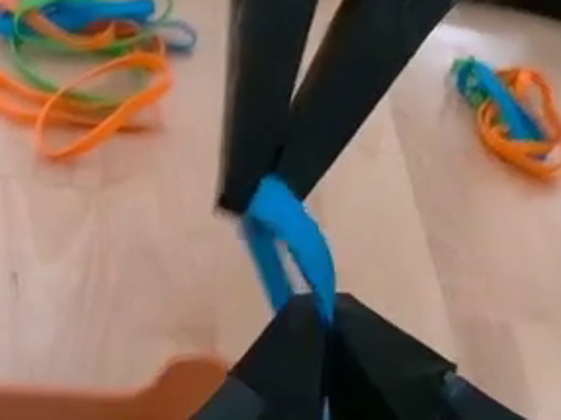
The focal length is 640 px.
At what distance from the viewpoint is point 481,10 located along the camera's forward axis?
1.495 ft

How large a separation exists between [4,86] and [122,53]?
0.059m

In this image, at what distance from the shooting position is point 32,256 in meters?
0.218

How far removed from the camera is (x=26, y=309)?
204mm

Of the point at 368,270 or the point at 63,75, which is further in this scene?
the point at 63,75

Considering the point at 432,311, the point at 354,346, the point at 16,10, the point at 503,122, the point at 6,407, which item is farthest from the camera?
the point at 503,122

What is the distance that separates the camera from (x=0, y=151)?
24.6cm

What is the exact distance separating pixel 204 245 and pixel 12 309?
7.3 centimetres

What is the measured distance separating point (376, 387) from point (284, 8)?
5.4cm

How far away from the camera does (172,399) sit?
5.72 inches

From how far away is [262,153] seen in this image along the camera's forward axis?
0.309 feet

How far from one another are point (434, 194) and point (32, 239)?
0.592ft

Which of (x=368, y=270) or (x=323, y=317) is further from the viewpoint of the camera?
(x=368, y=270)

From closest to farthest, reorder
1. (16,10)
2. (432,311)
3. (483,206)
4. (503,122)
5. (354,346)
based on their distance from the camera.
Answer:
(354,346)
(432,311)
(16,10)
(483,206)
(503,122)

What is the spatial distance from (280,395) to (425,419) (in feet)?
0.050

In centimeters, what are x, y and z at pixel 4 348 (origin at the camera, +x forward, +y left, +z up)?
(19.3, 8.6, -4.3)

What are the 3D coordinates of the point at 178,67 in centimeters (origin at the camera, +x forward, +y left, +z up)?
(31.4, 5.1, 7.1)

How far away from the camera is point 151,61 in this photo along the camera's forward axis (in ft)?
0.969

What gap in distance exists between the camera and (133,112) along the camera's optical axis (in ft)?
0.872

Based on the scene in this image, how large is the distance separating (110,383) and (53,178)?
0.295ft

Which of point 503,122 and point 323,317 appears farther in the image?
point 503,122

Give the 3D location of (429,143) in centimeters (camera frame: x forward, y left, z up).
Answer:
(32.8, -7.6, 3.4)

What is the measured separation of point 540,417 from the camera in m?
0.232
